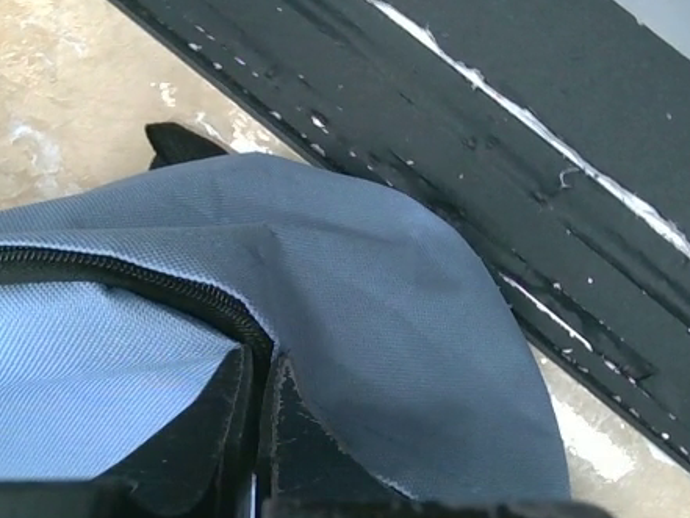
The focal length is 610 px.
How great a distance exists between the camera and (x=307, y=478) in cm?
7.7

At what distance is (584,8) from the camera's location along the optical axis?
0.23 m

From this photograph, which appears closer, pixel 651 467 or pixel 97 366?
pixel 97 366

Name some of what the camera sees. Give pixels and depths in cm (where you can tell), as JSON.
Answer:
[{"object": "black zipper", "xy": [22, 260]}, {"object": "black rail", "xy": [492, 169], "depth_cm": 24.6}]

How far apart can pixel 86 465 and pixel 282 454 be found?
0.11 meters

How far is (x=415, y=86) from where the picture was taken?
246 mm

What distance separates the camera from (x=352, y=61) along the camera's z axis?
0.818ft

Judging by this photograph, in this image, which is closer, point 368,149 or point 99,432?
point 99,432

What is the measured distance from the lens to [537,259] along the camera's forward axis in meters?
0.25

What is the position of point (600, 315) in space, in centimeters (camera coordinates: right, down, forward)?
(10.1, 2.2, 24.9)

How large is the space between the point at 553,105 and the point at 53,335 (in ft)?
0.62

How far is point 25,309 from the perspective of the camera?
0.15 metres

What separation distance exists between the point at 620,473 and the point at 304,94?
207 millimetres

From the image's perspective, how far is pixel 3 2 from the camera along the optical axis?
0.28 metres

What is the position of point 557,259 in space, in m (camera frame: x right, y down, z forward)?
(0.084, 0.000, 0.248)

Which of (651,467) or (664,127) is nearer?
(664,127)

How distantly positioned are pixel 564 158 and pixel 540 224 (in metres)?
0.03

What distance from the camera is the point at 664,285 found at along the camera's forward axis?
0.792 feet
